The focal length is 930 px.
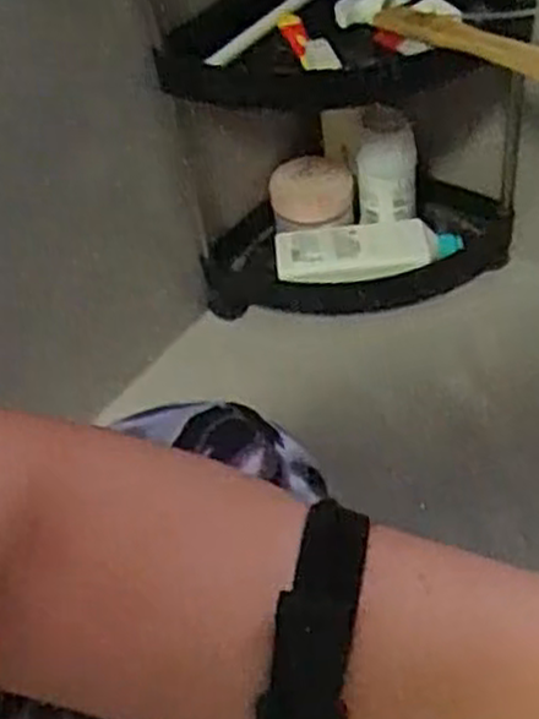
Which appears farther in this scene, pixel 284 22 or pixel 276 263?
pixel 276 263

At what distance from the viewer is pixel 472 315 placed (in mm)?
1029

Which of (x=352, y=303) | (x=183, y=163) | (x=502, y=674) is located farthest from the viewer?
(x=352, y=303)

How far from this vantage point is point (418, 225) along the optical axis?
100.4 centimetres

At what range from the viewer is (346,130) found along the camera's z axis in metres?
0.93

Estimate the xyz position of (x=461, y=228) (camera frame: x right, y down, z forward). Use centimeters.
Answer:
(21.2, -14.5, 101.0)

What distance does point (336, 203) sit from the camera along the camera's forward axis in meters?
1.00

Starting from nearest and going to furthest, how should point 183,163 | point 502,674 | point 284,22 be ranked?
point 502,674
point 284,22
point 183,163

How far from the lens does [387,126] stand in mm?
915

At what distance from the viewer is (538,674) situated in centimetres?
28.3

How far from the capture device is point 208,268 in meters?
1.02

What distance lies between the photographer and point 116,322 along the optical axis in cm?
109.4

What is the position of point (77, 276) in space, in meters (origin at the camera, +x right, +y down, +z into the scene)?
(-0.219, -0.096, 1.077)

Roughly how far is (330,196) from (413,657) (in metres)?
0.76

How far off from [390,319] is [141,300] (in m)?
0.29

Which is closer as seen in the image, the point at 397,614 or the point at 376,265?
the point at 397,614

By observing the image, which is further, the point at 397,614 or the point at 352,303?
the point at 352,303

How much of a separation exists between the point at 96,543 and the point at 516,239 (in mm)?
817

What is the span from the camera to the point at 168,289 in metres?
1.06

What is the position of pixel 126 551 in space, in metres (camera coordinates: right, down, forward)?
(-0.043, 0.058, 0.287)

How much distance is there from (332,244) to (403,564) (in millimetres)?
729

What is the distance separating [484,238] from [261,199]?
255 mm

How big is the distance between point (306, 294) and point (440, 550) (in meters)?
0.72
